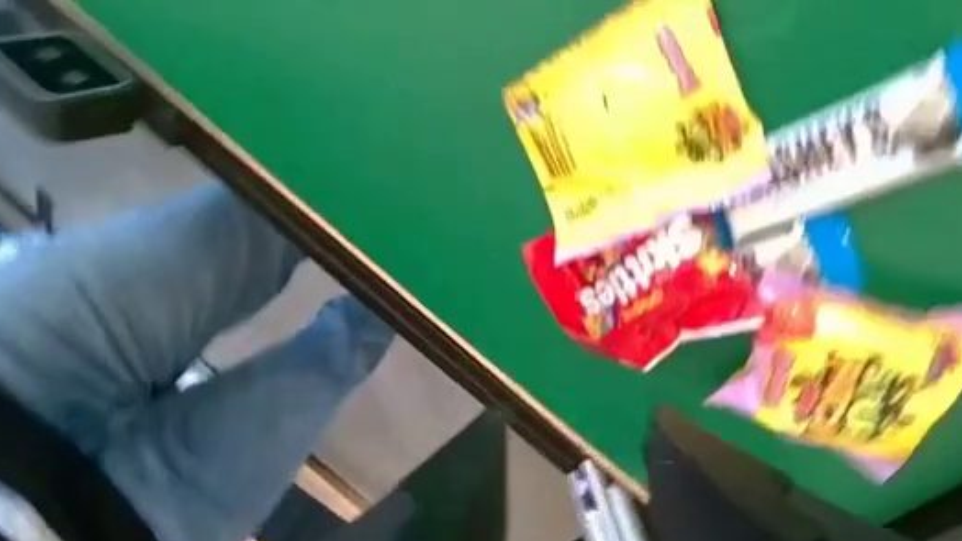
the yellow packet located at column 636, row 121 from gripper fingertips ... 13 cm
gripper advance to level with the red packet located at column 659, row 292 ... 12 cm
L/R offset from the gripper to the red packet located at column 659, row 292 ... 4 cm right
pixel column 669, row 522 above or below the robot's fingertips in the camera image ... below
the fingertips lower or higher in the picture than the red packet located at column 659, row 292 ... lower
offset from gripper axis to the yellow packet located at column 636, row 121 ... 3 cm right / 5 cm up
